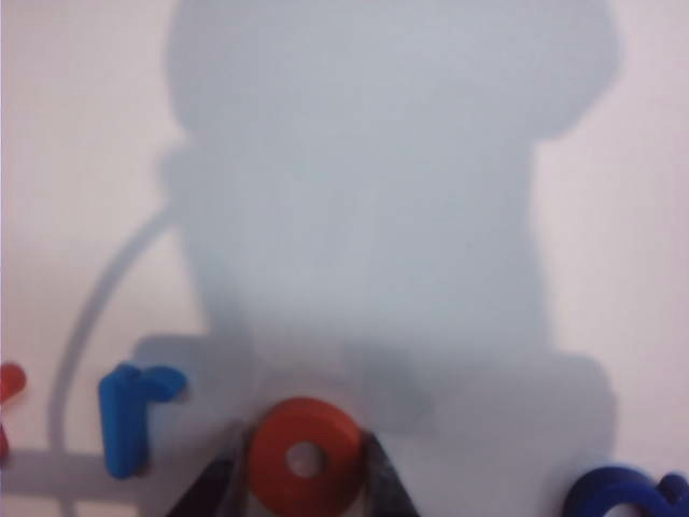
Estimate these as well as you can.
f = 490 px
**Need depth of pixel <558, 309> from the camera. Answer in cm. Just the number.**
8.5

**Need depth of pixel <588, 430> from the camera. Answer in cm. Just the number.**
8.9

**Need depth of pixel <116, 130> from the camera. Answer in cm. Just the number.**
8.4

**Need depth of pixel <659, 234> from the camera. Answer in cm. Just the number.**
8.1

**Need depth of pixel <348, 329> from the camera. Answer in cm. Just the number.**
8.8

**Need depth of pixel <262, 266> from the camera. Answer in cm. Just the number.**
8.7

